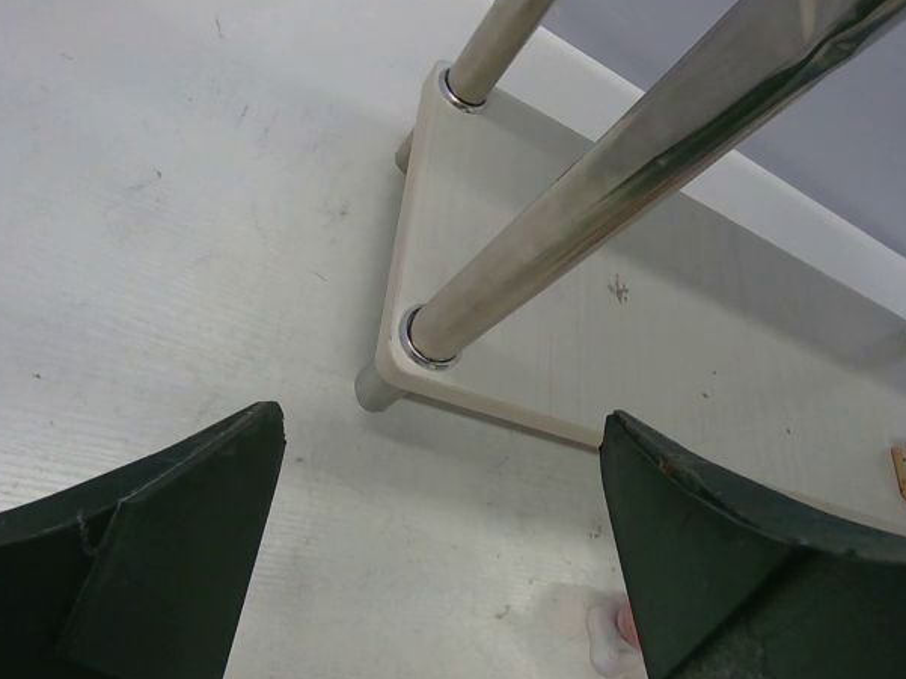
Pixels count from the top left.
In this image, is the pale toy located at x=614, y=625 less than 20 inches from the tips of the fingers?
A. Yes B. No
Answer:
A
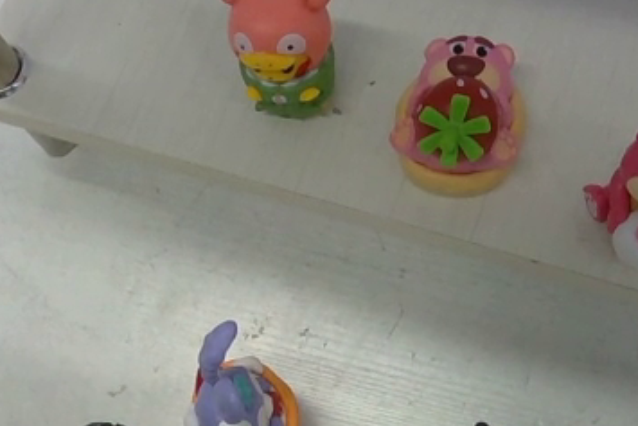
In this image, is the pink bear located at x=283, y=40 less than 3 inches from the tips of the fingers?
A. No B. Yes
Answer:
A
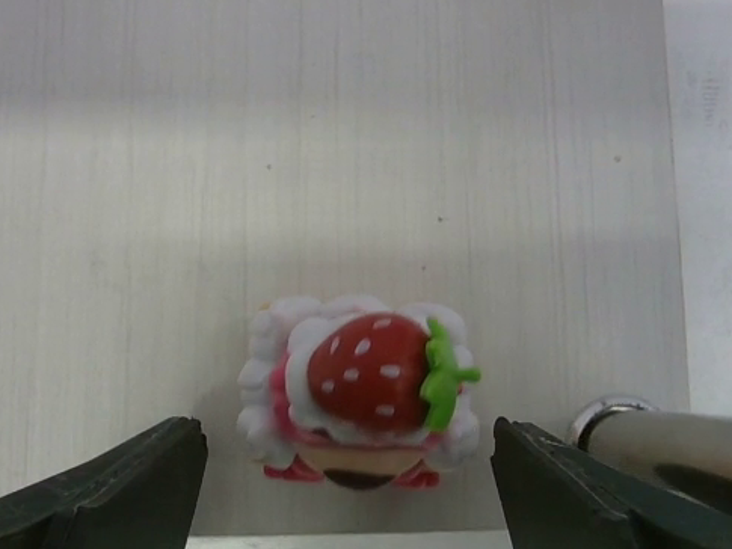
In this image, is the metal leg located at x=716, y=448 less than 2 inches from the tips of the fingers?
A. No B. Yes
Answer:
A
